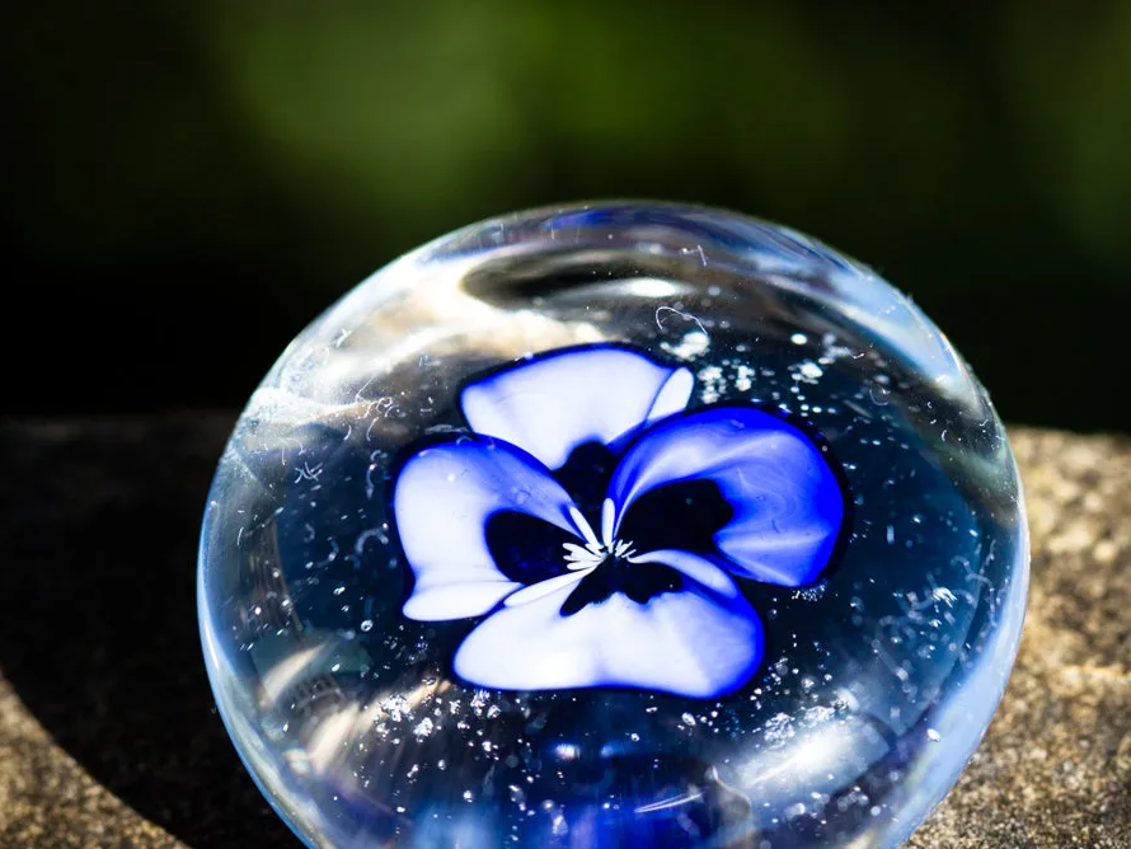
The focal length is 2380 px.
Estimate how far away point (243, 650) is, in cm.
20.1
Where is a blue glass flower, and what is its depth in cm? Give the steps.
Location: (610, 526)
Endpoints: (397, 529), (843, 522)
Span in pixels = √((843 − 397)² + (529 − 522)²) = 446 px
Real span ≈ 3.8 cm
Depth = focal length × real span / span in pixels = 2380 × 3.8 / 446 = 20.3 cm
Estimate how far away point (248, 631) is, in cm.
20.1
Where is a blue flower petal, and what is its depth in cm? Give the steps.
Location: (623, 636)
Endpoints: (458, 651), (760, 627)
Span in pixels = √((760 − 458)² + (651 − 627)²) = 303 px
Real span ≈ 2.5 cm
Depth = focal length × real span / span in pixels = 2380 × 2.5 / 303 = 19.6 cm
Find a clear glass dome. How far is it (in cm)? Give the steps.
Location: (614, 581)
Endpoints: (205, 648), (1015, 502)
Span in pixels = √((1015 − 205)² + (648 − 502)²) = 823 px
Real span ≈ 6.9 cm
Depth = focal length × real span / span in pixels = 2380 × 6.9 / 823 = 20.0 cm
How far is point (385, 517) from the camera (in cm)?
20.2
